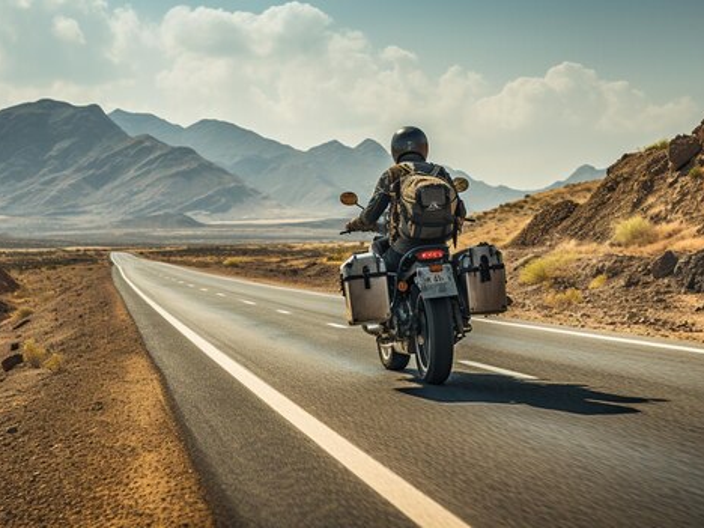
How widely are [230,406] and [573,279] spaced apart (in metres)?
13.5

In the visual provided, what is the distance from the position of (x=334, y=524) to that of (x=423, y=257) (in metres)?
3.76

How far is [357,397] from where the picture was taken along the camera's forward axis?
628 cm

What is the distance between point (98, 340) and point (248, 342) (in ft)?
11.9

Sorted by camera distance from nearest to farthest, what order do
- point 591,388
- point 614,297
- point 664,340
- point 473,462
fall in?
1. point 473,462
2. point 591,388
3. point 664,340
4. point 614,297

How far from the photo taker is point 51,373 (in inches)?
376

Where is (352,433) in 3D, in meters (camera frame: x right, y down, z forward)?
(0.00, 1.22, 4.98)

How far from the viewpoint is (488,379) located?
22.9 feet

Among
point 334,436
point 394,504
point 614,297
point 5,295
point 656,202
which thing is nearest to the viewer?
point 394,504

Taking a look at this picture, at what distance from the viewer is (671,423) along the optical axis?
4.92 meters

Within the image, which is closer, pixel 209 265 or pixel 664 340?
pixel 664 340

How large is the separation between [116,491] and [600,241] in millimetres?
21231

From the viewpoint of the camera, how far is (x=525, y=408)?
5.57m

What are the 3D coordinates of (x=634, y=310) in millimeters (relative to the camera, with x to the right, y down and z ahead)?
(5670, 938, 14049)

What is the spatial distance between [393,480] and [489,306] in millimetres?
3311

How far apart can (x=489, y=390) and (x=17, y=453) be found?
398cm

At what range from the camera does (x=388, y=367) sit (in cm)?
784

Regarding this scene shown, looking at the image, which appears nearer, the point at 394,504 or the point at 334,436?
the point at 394,504

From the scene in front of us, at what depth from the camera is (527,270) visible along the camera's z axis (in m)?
19.3

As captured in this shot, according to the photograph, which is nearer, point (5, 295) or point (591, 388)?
point (591, 388)

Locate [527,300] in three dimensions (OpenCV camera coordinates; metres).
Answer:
(4.45, 0.92, 17.73)

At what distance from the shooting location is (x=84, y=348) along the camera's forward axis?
39.4ft

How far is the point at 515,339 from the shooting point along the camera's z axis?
1032cm
